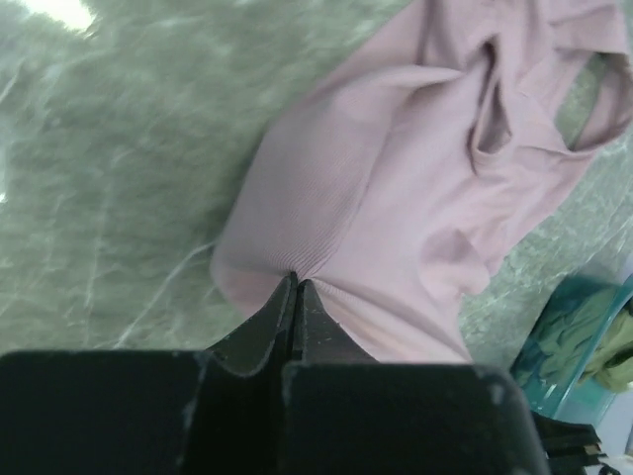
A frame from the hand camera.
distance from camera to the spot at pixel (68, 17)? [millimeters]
179

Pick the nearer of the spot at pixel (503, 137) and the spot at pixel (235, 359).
spot at pixel (235, 359)

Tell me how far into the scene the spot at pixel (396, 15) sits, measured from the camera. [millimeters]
268

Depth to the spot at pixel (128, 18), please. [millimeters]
191

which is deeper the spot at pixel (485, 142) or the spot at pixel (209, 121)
spot at pixel (485, 142)

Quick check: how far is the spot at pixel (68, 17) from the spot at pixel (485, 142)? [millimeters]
331

